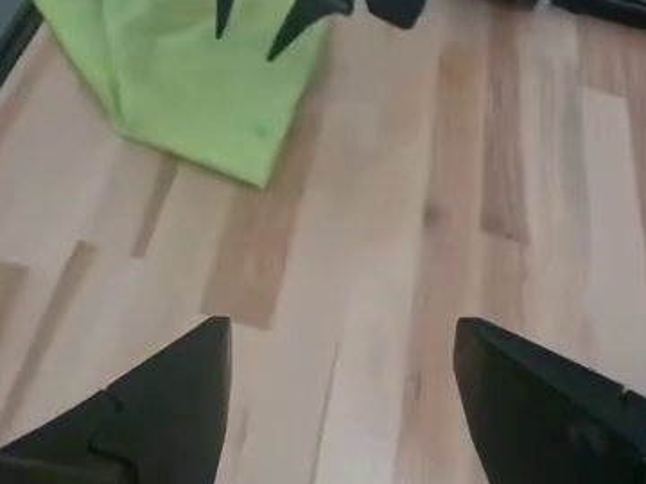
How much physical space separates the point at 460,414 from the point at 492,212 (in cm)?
15.7

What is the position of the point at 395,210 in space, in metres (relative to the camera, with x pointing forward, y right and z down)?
(0.425, 0.051, -0.023)

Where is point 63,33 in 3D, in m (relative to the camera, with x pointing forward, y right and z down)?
(0.436, -0.201, -0.162)

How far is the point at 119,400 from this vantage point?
0.228 ft

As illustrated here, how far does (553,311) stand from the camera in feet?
1.349

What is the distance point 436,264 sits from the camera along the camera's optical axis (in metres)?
0.410

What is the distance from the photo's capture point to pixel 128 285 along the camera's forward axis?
0.355m

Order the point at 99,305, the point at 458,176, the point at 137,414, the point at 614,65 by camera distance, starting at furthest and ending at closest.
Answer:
the point at 614,65
the point at 458,176
the point at 99,305
the point at 137,414

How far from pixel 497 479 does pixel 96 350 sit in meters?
0.290

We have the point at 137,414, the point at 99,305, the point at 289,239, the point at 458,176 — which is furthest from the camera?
the point at 458,176

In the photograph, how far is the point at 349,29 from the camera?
0.508m

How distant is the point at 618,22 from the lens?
0.590 meters

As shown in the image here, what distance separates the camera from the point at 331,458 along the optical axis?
0.332 metres

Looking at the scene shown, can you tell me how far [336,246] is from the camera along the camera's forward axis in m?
0.400

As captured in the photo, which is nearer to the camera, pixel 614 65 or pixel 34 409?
pixel 34 409

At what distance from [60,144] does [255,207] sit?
142 mm

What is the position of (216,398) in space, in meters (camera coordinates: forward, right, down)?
(0.091, -0.017, 0.025)

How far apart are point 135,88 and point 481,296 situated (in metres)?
0.287

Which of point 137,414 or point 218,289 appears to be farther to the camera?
point 218,289

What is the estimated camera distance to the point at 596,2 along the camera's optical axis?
580mm

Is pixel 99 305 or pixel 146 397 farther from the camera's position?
pixel 99 305

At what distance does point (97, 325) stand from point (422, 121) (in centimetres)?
29.1

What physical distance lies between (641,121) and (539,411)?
53.0 cm
